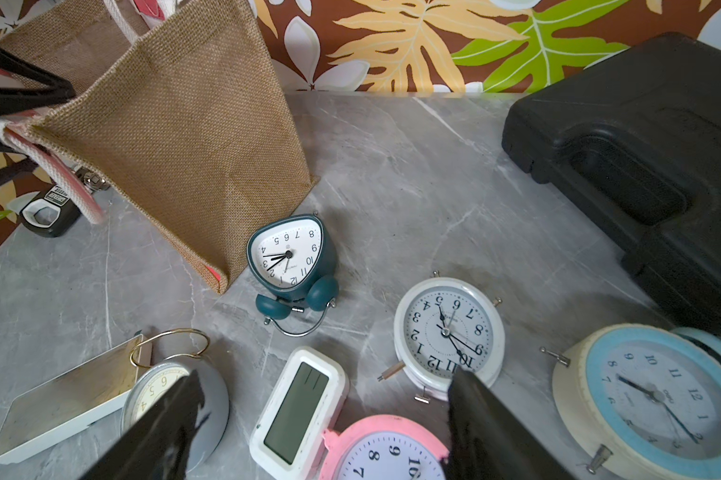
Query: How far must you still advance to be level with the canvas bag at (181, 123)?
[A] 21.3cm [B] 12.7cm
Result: A
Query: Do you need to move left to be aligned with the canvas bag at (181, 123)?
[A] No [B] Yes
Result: B
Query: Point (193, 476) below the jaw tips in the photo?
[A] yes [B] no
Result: A
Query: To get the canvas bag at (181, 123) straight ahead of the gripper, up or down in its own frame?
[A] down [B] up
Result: B
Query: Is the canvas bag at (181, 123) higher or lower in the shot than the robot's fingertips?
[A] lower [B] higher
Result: B
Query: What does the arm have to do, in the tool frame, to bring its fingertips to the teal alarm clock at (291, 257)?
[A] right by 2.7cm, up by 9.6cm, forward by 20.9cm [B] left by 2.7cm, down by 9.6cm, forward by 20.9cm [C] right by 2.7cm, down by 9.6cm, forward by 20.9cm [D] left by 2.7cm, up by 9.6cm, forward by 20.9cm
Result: B
